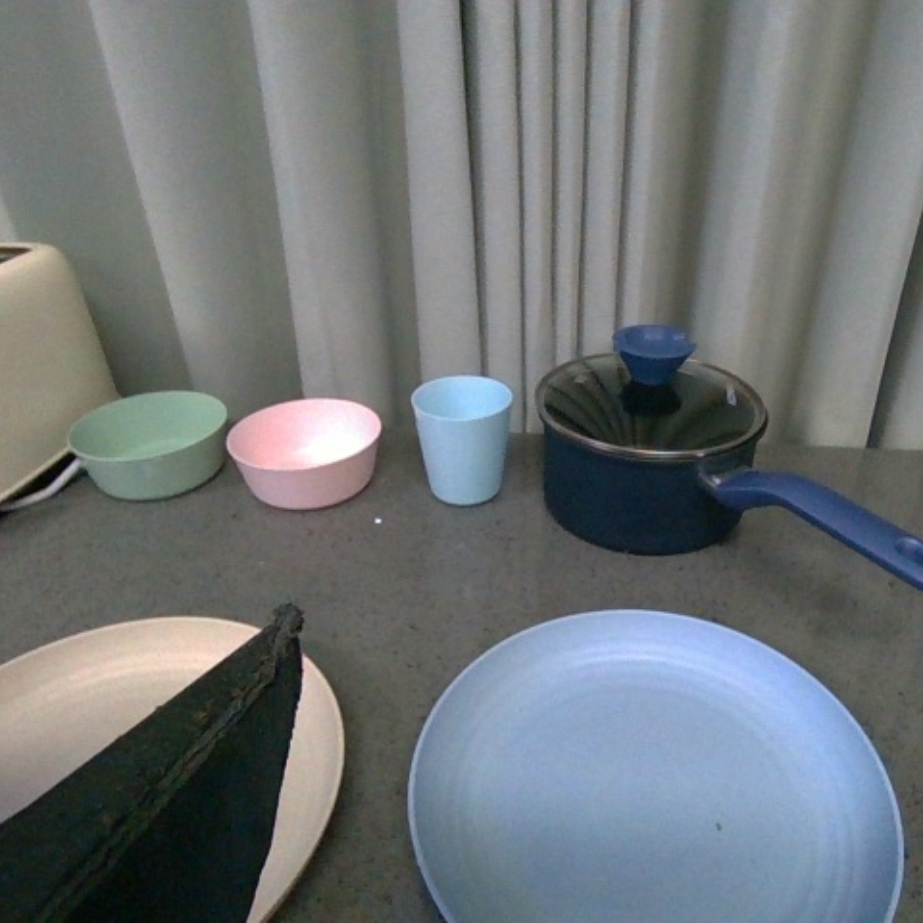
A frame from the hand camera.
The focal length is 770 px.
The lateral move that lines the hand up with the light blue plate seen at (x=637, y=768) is 3.7 centimeters right.
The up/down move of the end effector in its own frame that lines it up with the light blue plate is 25.5 centimeters down.
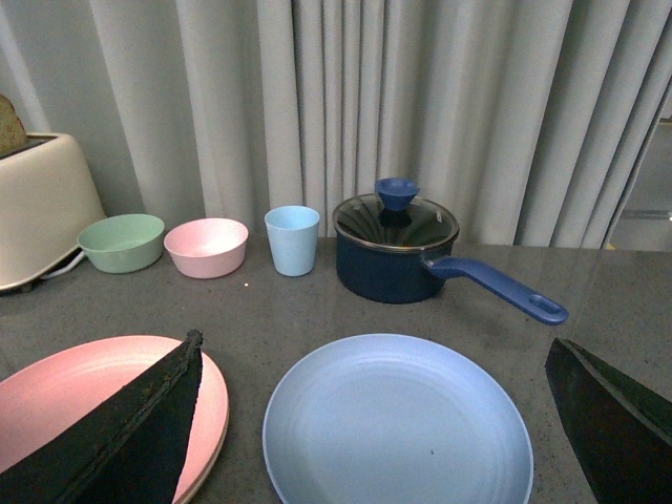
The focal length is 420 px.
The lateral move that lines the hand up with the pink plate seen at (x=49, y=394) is 28.4 centimeters left.
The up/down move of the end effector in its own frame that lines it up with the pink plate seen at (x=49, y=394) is 24.4 centimeters down.
